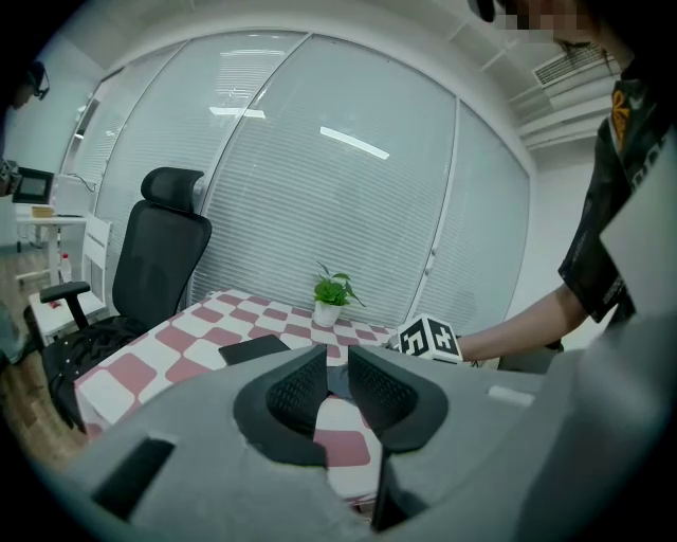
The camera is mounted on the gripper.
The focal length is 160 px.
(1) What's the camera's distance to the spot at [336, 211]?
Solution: Around 0.664m.
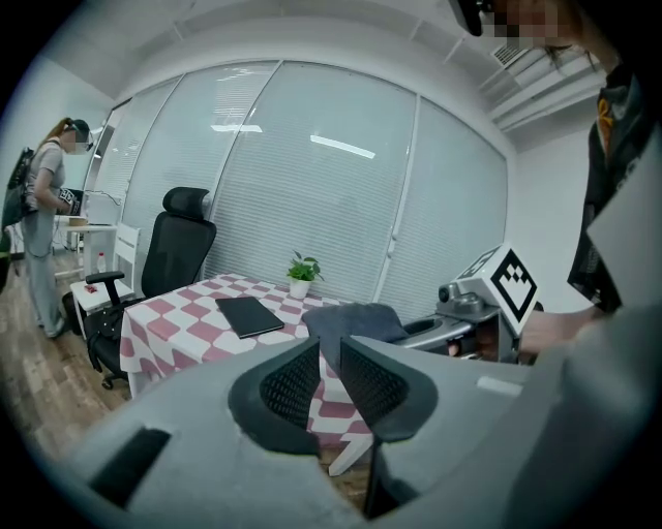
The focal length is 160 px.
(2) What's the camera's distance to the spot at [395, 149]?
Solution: Around 0.823m.
